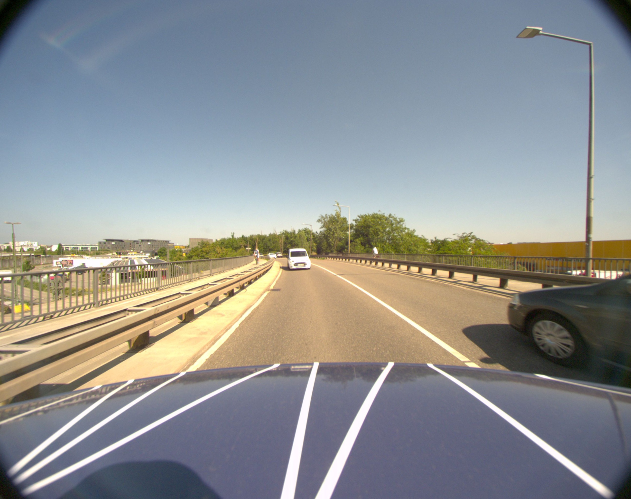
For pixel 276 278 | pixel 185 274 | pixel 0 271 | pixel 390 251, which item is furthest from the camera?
pixel 0 271

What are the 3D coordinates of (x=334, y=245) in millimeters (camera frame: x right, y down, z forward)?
(3500, -1227, 44278)

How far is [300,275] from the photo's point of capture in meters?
15.3

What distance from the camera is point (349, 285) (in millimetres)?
10149

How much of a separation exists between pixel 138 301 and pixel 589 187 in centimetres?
1535

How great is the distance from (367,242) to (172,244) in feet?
95.9

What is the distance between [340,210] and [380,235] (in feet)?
40.1

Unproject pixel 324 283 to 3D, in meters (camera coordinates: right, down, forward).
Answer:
(0.40, 1.59, 11.24)

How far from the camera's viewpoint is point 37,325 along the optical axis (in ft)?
13.9

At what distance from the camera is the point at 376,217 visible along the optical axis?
3769 centimetres

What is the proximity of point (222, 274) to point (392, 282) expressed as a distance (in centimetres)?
1083

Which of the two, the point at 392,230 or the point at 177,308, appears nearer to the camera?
the point at 177,308

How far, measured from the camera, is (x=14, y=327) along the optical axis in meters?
4.47

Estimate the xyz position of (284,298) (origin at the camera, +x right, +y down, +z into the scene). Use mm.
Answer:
(-1173, 1682, 8025)

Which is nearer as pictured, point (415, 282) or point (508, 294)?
point (508, 294)

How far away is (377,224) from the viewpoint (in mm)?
37500

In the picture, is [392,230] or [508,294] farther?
[392,230]

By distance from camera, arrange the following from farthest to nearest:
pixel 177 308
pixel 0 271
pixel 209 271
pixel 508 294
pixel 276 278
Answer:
1. pixel 0 271
2. pixel 276 278
3. pixel 209 271
4. pixel 508 294
5. pixel 177 308

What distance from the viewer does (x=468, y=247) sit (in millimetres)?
38448

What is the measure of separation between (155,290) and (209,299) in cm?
404

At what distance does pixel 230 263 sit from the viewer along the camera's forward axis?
16379mm

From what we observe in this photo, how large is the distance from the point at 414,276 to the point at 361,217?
35667mm

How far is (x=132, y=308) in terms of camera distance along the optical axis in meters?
6.02
